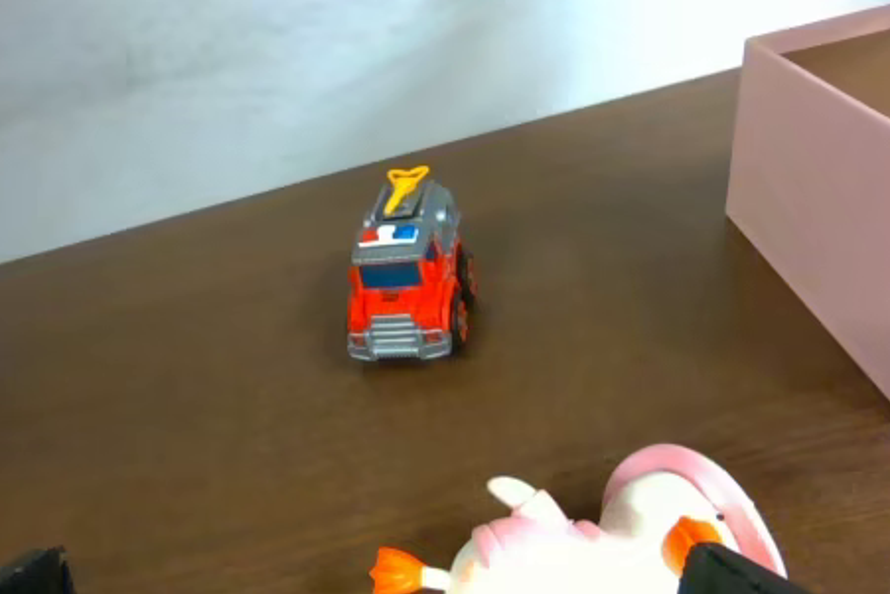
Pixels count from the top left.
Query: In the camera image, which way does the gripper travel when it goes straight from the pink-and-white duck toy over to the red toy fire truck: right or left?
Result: Left
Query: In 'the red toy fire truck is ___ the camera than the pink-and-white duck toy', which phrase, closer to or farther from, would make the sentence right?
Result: Farther from
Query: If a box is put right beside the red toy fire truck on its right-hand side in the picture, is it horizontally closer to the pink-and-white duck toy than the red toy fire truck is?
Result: Yes
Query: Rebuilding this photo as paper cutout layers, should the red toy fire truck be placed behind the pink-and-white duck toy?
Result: Yes
